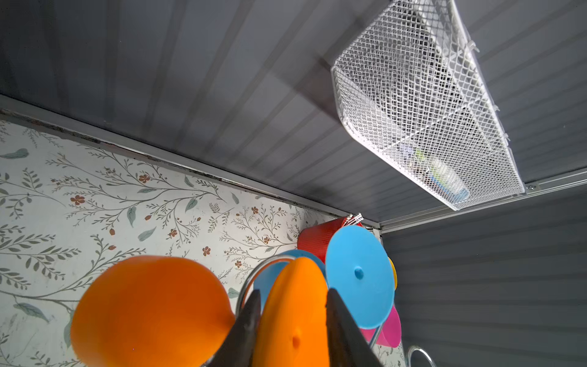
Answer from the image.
- Give me the range from the camera to the surface at (393, 279). In cm, please.
- 18.9cm
- Range to the surface at (190, 101) (cm)?
- 34.5cm
- Between the surface at (75, 106) and the surface at (403, 191), what's closest to the camera?
- the surface at (75, 106)
